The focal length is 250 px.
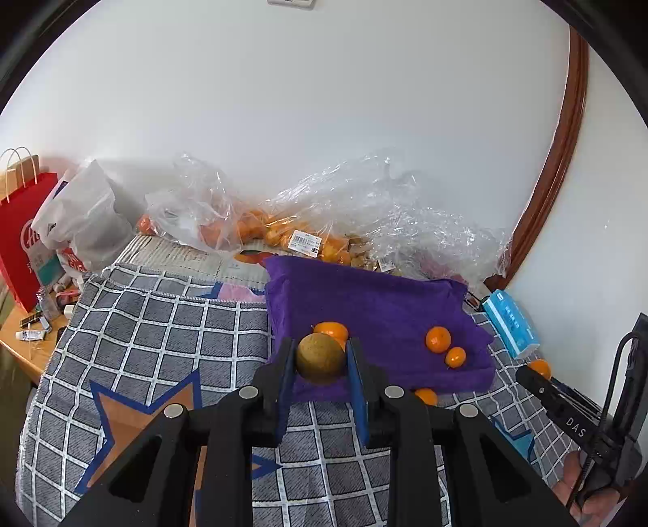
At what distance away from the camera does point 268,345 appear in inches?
11.04

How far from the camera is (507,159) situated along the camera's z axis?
0.461 meters

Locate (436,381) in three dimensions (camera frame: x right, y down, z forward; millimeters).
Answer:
(146, 125, 270)

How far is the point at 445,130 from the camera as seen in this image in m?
0.425

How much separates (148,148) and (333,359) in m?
0.561

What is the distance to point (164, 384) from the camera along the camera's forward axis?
0.656ft

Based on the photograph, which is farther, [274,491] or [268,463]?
[268,463]

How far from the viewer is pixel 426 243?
1.453 ft

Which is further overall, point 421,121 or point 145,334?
point 421,121

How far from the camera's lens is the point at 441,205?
1.756 ft

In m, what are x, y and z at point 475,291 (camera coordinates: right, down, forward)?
(0.417, 0.026, 0.574)

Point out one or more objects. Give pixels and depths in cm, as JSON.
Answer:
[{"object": "brown fruit", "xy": [319, 357], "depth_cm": 10.3}]

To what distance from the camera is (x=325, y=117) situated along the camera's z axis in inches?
15.92

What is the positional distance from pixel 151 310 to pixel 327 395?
23.5 centimetres

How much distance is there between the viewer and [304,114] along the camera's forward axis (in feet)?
1.303

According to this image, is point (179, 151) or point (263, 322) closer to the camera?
point (263, 322)

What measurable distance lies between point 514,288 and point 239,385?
0.812 metres

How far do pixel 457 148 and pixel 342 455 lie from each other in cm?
61.5
